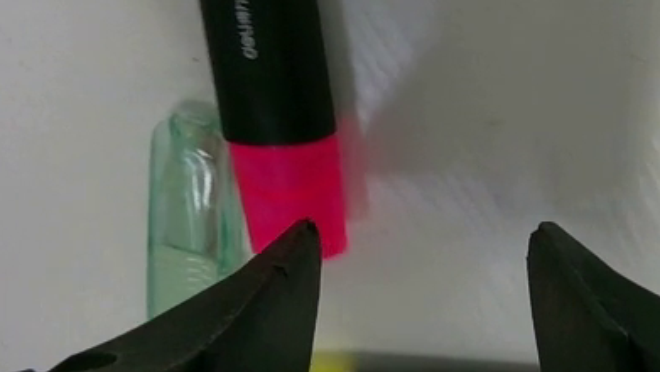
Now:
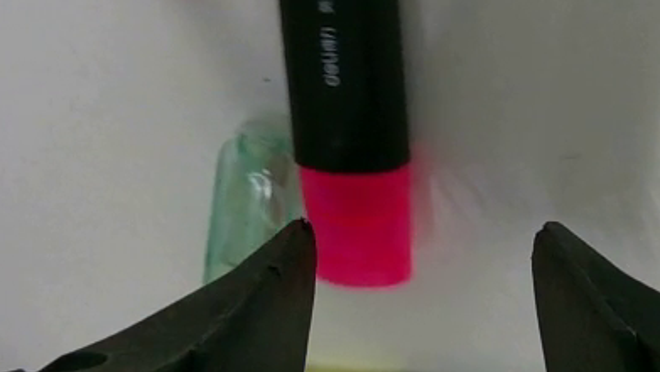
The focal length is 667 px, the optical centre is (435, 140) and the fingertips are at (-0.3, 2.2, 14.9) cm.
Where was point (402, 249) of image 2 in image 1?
[336, 221]
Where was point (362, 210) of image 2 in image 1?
[291, 182]
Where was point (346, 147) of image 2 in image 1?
[270, 120]
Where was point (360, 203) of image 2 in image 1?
[288, 175]
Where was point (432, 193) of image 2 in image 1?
[364, 166]
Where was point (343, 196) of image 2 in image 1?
[271, 168]
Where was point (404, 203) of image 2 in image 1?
[334, 175]
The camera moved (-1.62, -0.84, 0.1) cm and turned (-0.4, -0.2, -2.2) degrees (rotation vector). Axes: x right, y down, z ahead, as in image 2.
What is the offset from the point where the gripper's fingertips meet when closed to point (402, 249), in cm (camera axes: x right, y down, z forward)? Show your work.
In image 1: (336, 221)
Lens distortion: small
With the camera's turn undone = (336, 221) rotated by (0.4, 0.2, 2.2) degrees = (336, 212)
Disparity in x = 336 − 402 = -66 px
Pixels from centre = 336 − 435 = -99 px
Depth = (focal length × move right − pixels from centre × move ahead) ÷ disparity = (667 × (-1.62) − (-99) × 0.1) ÷ (-66) = (-1080.54 − (-9.9)) ÷ (-66) = -1070.64 ÷ (-66) = 16.2 cm
Right of the camera = (x − centre x) × depth ÷ focal length = (402 − 435) × 16.2 ÷ 667 = -0.8 cm
Down from the camera = (y − centre y) × depth ÷ focal length = (249 − 140) × 16.2 ÷ 667 = 2.6 cm
From the fingertips = (right, down, depth) − fingertips = (-0.8, 2.6, 16.2) − (-0.3, 2.2, 14.9) = (-0.5, 0.4, 1.3) cm
Is that point where the fingertips would close? maybe
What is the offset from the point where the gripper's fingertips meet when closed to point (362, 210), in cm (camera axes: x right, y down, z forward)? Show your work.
In image 1: (291, 182)
Lens distortion: small
With the camera's turn undone = (291, 182) rotated by (0.4, 0.2, 2.2) degrees = (292, 172)
Disparity in x = 292 − 362 = -70 px
Pixels from centre = 292 − 435 = -143 px
Depth = (focal length × move right − pixels from centre × move ahead) ÷ disparity = (667 × (-1.62) − (-143) × 0.1) ÷ (-70) = (-1080.54 − (-14.3)) ÷ (-70) = -1066.24 ÷ (-70) = 15.2 cm
Right of the camera = (x − centre x) × depth ÷ focal length = (362 − 435) × 15.2 ÷ 667 = -1.7 cm
Down from the camera = (y − centre y) × depth ÷ focal length = (210 − 140) × 15.2 ÷ 667 = 1.6 cm
From the fingertips = (right, down, depth) − fingertips = (-1.7, 1.6, 15.2) − (-0.3, 2.2, 14.9) = (-1.4, -0.6, 0.3) cm
Is that point where the fingertips would close? maybe
